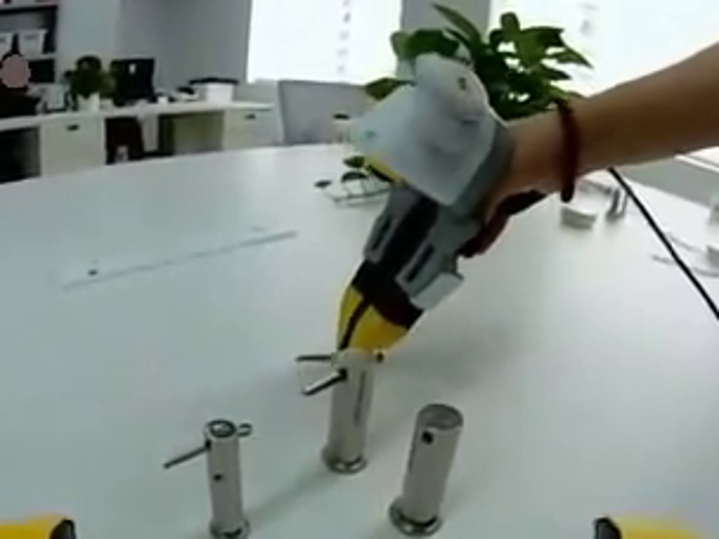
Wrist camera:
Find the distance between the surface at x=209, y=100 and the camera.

Approx. 3690 millimetres.

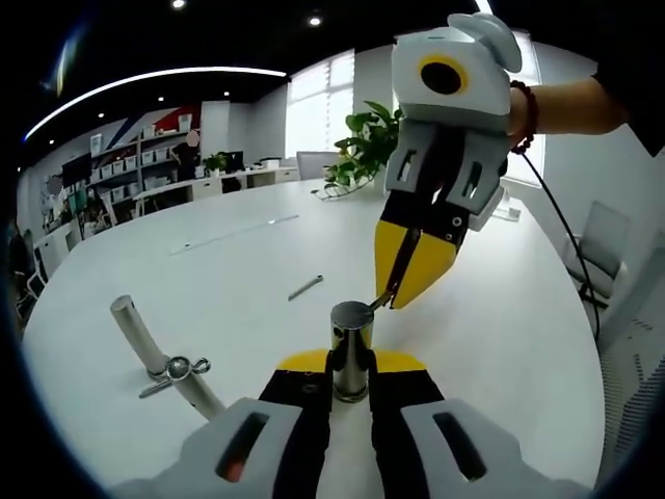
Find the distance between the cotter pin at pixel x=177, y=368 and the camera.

Approx. 58 millimetres.

